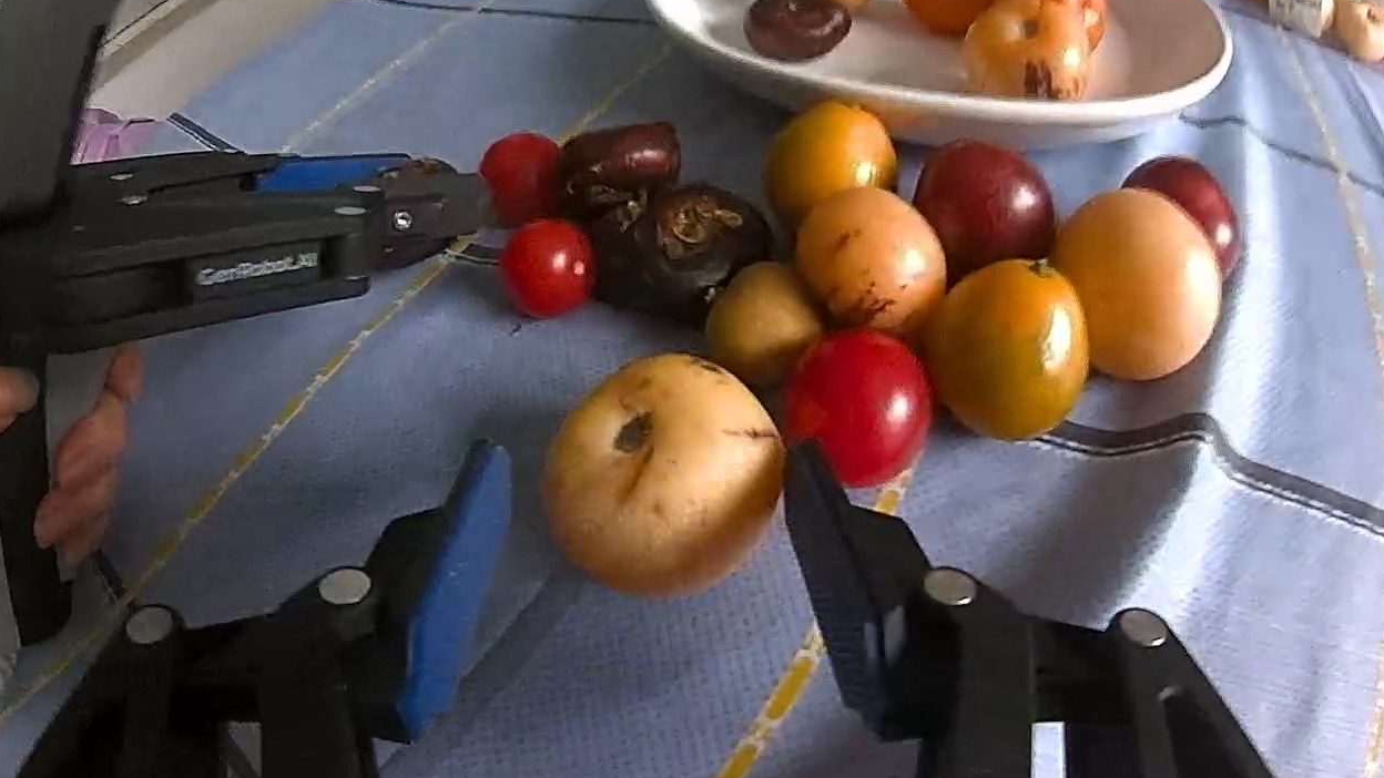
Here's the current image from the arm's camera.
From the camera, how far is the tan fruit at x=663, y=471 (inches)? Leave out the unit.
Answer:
4.4
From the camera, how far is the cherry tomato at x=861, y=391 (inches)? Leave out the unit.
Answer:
5.0
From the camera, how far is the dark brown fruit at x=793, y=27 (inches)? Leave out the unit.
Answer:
9.5
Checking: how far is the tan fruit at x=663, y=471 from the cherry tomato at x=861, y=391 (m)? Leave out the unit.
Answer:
0.043
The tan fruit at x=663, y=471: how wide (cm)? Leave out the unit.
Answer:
4.5
